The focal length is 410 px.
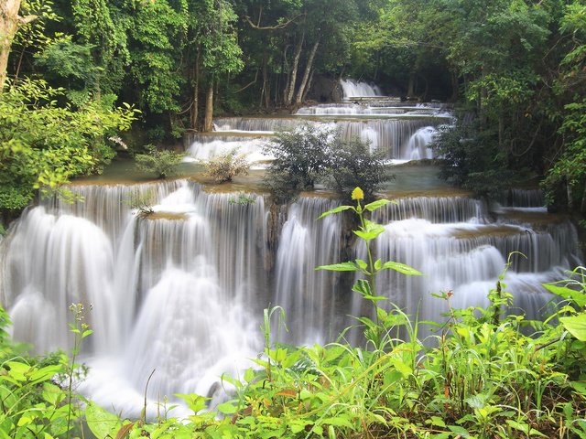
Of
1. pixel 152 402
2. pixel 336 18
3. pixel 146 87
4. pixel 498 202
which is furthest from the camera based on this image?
pixel 336 18

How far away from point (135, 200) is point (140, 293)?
1934 mm

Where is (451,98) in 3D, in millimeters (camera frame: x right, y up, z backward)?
(8635, 6595, -22469)

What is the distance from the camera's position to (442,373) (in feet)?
5.88

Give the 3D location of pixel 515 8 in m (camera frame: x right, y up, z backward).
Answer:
(4.29, 4.06, -7.95)

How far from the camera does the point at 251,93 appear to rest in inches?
818

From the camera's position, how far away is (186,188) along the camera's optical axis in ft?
32.4

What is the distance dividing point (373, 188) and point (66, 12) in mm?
9600

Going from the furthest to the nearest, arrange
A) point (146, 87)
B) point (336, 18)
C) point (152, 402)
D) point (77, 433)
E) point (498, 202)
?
point (336, 18), point (146, 87), point (498, 202), point (152, 402), point (77, 433)

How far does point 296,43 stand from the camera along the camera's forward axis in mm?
20312

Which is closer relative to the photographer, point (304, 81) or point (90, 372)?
point (90, 372)

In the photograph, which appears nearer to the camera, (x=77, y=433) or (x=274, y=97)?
(x=77, y=433)

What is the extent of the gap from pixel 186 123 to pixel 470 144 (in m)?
10.5

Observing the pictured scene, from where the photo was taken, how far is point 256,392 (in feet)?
6.21

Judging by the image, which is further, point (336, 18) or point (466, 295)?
point (336, 18)

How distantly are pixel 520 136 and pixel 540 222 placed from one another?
2929mm

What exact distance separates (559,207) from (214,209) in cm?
726

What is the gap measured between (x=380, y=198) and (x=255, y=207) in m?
2.51

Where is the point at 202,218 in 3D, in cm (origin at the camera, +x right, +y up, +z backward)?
(-189, 3, -867)

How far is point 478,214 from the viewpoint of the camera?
8.61m

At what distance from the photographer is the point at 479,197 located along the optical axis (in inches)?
343

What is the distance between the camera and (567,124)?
7.51 meters

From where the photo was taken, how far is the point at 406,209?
823 cm
